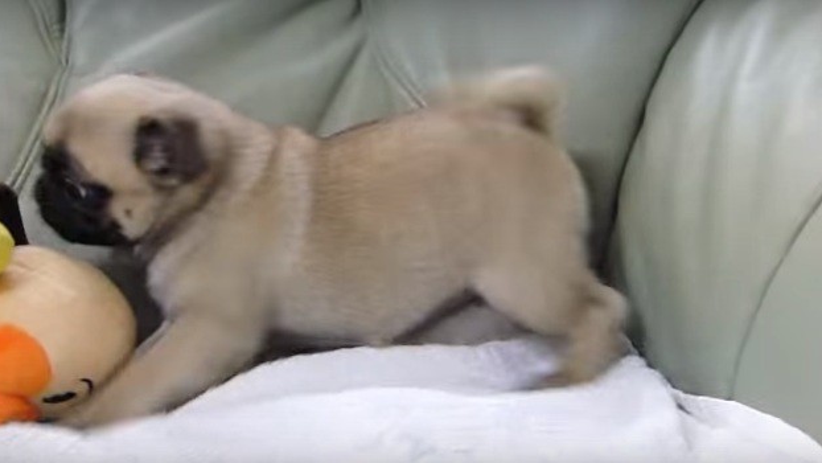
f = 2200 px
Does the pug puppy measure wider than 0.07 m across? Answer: Yes
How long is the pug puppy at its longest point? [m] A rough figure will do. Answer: 0.28 m
